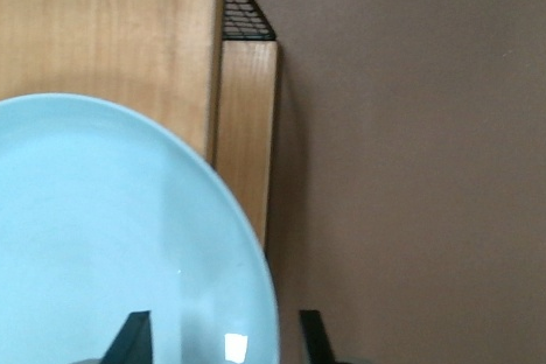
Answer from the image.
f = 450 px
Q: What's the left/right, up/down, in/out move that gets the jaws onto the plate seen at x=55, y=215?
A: left 7.3 cm / up 3.6 cm / forward 3.3 cm
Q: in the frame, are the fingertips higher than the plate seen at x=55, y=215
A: no
